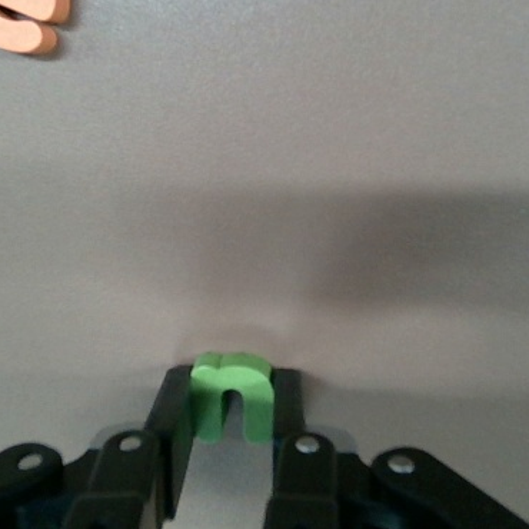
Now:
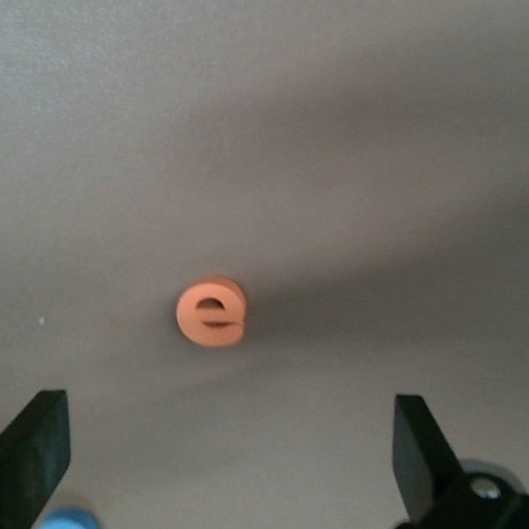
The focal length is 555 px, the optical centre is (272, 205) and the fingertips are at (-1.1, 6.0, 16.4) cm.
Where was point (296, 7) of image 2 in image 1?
out of view
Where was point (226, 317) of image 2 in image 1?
[24, 3]
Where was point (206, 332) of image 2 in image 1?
out of view
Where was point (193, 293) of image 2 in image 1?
out of view
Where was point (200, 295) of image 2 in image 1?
out of view
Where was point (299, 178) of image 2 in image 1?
out of view
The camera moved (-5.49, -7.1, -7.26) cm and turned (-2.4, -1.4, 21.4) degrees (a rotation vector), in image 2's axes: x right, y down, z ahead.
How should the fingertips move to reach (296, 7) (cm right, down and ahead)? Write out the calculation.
Same point in image 1: out of view, so can't triangulate
Depth by eye ≈ 18.4 cm
Right of the camera = (x - centre x) · depth / focal length = (296 - 272) · 18.4 / 555 = 0.8 cm
Down from the camera = (y - centre y) · depth / focal length = (7 - 205) · 18.4 / 555 = -6.6 cm
From the fingertips = (right, down, depth) - fingertips = (0.8, -6.6, 18.4) - (-1.1, 6.0, 16.4) = (1.9, -12.6, 2.0) cm
Between the fingers? no
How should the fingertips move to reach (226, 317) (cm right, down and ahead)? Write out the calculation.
Same point in image 1: (24, 3)
Lens distortion: small
With the camera's turn undone = (24, 3) rotated by (2.4, 1.4, -21.4) degrees = (-24, 82)
Shift in x = -24 - 226 = -250 px
Pixels from centre = -24 - 272 = -296 px
Depth = (focal length · move right - pixels from centre · move ahead) / shift = (555 · (-5.49) - (-296) · (-7.26)) / (-250) = (-3046.95 - 2148.96) / (-250) = -5195.91 / (-250) = 20.8 cm
Right of the camera = (x - centre x) · depth / focal length = (226 - 272) · 20.8 / 555 = -1.7 cm
Down from the camera = (y - centre y) · depth / focal length = (317 - 205) · 20.8 / 555 = 4.2 cm
From the fingertips = (right, down, depth) - fingertips = (-1.7, 4.2, 20.8) - (-1.1, 6.0, 16.4) = (-0.6, -1.8, 4.4) cm
Between the fingers? no
